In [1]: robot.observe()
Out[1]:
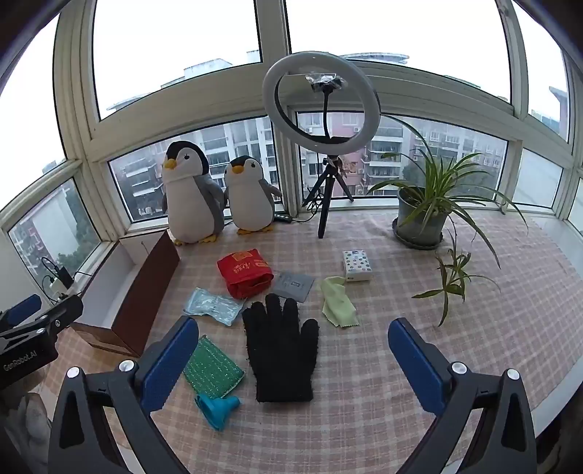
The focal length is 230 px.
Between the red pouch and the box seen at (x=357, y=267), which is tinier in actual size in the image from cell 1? the box
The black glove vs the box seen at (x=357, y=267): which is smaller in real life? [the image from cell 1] the box
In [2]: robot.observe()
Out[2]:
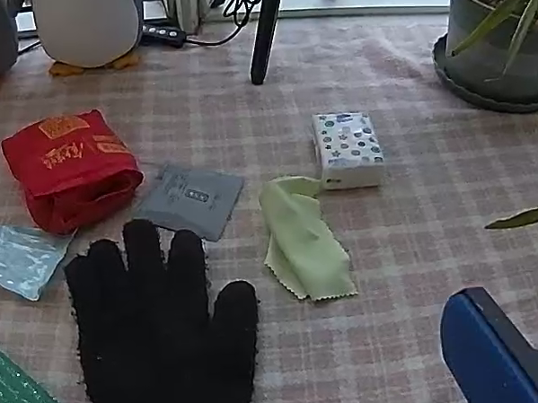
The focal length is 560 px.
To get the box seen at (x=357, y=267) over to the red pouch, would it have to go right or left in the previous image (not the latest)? left
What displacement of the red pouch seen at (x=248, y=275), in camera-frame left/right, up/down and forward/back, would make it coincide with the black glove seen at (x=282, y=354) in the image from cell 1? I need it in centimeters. right by 7.5 centimetres; down by 11.4 centimetres; back by 12.1 centimetres
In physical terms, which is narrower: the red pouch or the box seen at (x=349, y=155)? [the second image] the box
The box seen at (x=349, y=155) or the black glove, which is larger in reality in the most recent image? the black glove
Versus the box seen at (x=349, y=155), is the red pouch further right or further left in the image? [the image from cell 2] left
